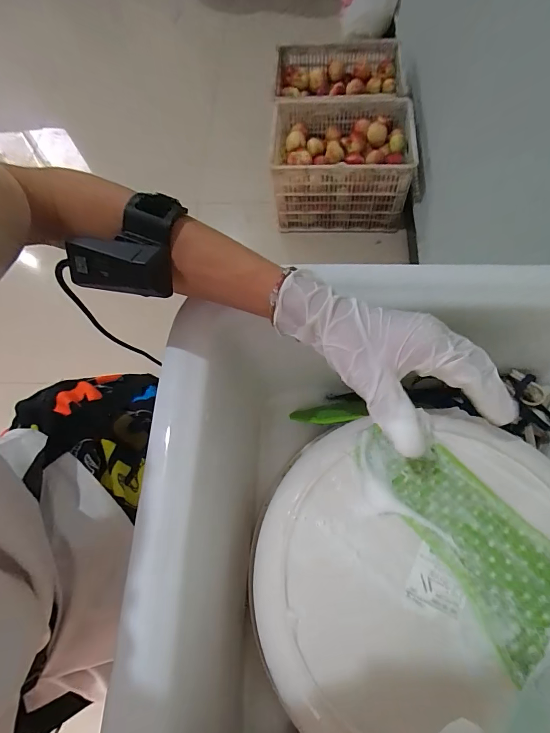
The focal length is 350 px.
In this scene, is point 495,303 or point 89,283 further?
point 495,303

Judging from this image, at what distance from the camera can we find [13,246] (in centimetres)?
25.8

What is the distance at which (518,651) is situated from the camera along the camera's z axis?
0.190 metres

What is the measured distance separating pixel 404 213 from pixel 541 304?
115.8 centimetres

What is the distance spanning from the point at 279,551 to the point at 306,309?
18.9cm

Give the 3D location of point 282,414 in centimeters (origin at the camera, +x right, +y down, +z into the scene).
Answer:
(1.1, 6.3, 42.3)

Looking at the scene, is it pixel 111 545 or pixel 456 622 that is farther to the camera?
pixel 111 545

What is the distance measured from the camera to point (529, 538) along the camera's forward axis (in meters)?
0.220

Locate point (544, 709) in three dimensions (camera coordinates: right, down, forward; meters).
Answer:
(0.136, 0.173, 0.148)

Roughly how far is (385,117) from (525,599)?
1563 mm

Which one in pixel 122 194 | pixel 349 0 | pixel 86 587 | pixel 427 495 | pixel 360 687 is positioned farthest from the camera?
pixel 349 0

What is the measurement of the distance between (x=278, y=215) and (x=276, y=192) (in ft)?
0.330

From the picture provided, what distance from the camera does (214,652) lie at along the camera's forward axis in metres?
0.346

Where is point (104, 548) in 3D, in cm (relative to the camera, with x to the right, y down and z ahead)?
(-16.9, 18.5, 34.4)

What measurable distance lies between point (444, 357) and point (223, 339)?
0.201 m

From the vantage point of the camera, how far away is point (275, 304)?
27.4 cm

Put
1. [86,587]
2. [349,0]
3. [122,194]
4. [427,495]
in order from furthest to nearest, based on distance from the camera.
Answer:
[349,0]
[86,587]
[122,194]
[427,495]

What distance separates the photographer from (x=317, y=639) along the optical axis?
0.223 metres

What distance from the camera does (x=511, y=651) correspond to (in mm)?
191

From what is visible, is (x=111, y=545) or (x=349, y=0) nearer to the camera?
(x=111, y=545)

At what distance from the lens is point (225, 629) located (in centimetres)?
35.8

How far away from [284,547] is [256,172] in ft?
4.709

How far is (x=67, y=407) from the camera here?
0.447 meters
